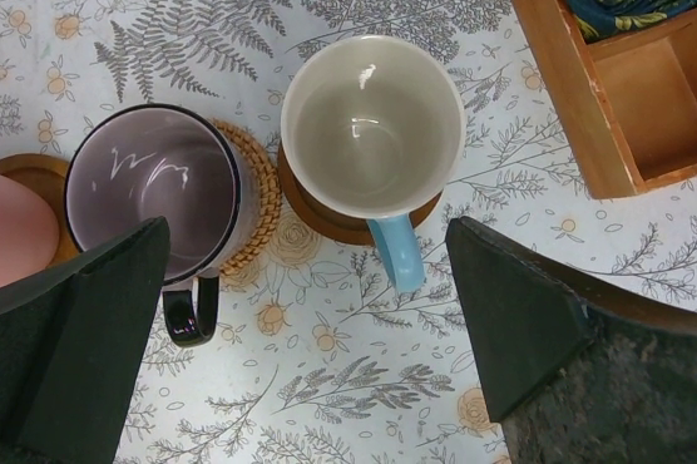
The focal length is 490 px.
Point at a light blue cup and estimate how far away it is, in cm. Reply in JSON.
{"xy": [371, 128], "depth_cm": 32.2}
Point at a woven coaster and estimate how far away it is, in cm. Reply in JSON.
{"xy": [266, 201], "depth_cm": 32.1}
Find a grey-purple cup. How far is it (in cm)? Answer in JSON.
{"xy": [156, 182], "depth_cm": 31.7}
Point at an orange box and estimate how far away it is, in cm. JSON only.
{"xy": [557, 25], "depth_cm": 29.3}
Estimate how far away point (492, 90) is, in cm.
32.9
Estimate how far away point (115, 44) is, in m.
0.347
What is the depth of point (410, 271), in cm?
21.5
